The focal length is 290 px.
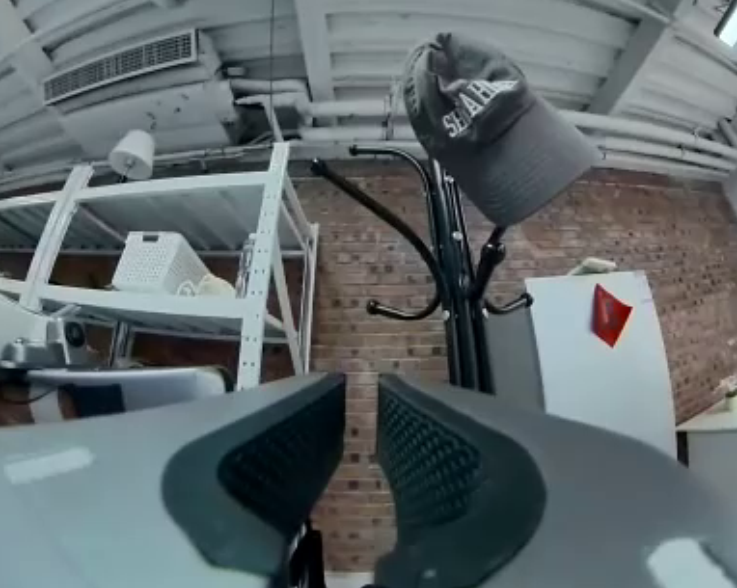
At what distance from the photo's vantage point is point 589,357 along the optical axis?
74.5 centimetres

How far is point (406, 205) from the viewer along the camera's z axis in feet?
5.182

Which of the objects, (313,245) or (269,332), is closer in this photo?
(269,332)

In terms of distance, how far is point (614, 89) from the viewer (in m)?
1.236

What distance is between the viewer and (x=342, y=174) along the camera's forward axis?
5.388 feet

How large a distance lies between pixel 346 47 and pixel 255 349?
1.571m

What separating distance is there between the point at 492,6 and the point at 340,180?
1.584m

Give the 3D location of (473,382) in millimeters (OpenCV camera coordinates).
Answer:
(119, 104, 328)

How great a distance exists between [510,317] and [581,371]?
0.292 meters

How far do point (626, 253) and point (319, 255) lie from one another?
1.865 m

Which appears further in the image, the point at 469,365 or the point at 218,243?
the point at 218,243

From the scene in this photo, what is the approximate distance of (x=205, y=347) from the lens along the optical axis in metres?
1.324

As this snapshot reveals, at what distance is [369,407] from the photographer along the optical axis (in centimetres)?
128.2

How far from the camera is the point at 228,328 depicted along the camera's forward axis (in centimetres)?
109.9

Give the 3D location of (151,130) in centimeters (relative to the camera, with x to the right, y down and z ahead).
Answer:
(-132.6, -93.2, 132.2)

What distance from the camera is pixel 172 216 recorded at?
1.049m

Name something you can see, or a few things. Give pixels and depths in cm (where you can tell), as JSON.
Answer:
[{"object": "rack", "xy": [460, 263], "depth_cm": 36.2}, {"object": "cap", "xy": [496, 139]}]
